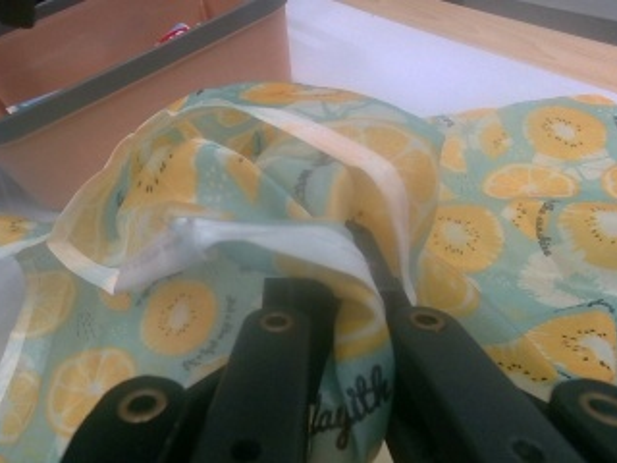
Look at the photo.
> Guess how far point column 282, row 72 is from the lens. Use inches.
Approx. 14.4in
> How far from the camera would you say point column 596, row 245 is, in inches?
Approx. 8.3in
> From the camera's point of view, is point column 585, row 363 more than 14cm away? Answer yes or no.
Yes
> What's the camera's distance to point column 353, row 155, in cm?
Approx. 10.6cm
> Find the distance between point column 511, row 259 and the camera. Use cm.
Approx. 21.8cm
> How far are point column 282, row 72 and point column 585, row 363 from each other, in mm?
Approx. 303mm
